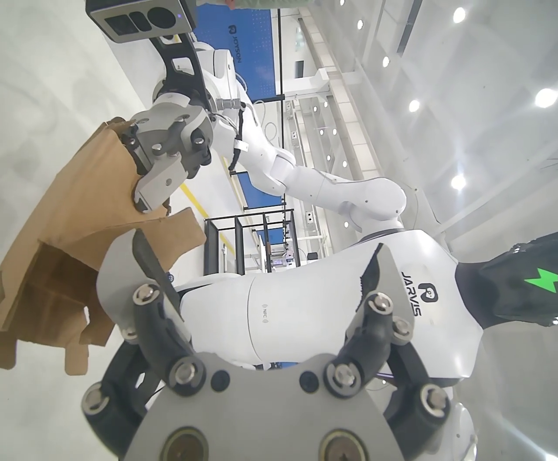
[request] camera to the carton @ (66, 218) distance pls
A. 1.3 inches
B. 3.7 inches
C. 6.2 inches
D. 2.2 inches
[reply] B
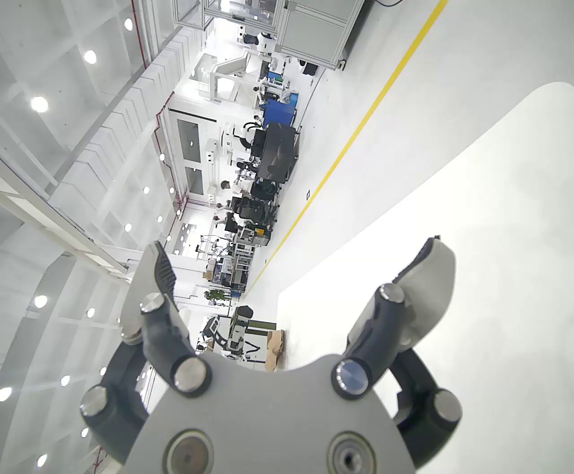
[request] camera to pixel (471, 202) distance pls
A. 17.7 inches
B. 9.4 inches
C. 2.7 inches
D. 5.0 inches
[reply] B
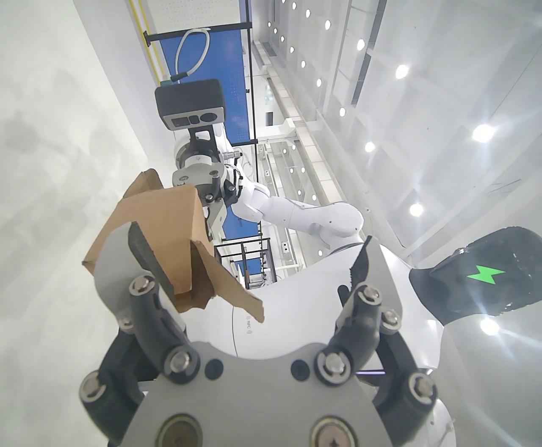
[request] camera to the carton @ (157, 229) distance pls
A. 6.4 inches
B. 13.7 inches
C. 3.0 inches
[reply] A
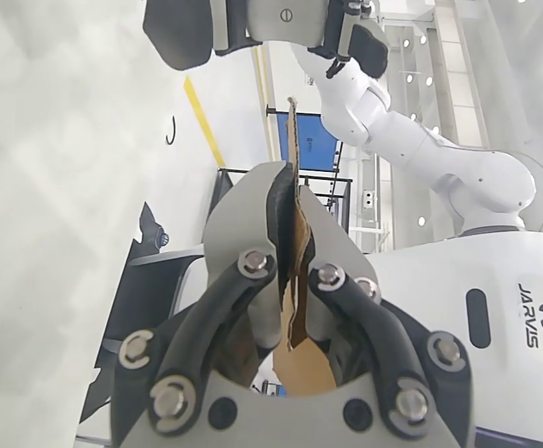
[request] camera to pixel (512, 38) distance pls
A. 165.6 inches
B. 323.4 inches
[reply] A
